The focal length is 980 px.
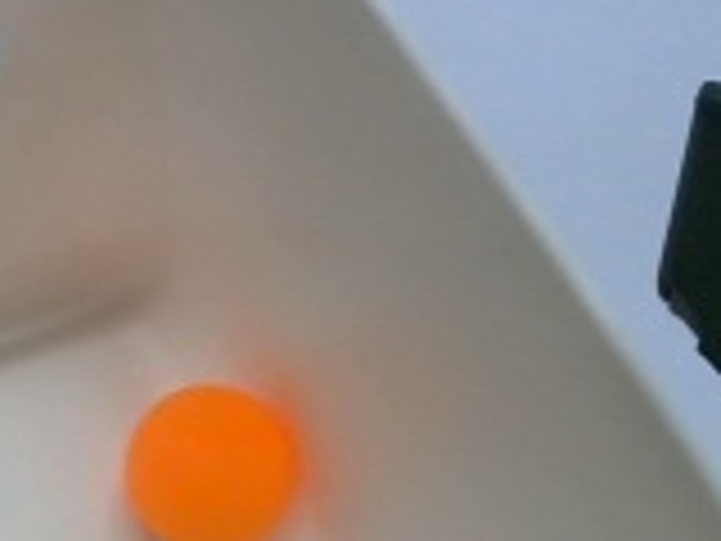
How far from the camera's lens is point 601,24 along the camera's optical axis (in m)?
0.371

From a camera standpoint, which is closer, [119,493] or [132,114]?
[132,114]

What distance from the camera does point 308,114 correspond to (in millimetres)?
172

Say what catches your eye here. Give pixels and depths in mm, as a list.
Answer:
- bin (524, 358): 144 mm
- orange ball (214, 471): 233 mm

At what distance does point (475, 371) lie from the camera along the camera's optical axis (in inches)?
6.16

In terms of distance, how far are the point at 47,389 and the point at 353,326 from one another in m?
0.107

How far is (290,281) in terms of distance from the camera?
204 millimetres

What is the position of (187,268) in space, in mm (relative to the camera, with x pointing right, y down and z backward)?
(-45, -1, -247)

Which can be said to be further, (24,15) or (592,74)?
(592,74)

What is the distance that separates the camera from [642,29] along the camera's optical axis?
375 mm

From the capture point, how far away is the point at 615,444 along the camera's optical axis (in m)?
0.133

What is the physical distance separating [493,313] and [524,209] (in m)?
0.020

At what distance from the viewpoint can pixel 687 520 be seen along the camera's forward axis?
0.126 m

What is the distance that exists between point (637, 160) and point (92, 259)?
19.0 cm

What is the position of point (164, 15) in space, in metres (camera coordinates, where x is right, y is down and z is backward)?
(-0.038, -0.049, -0.184)

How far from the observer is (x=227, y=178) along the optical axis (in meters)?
0.209

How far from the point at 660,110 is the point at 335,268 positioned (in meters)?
0.209

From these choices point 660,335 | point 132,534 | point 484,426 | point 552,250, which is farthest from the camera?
point 660,335
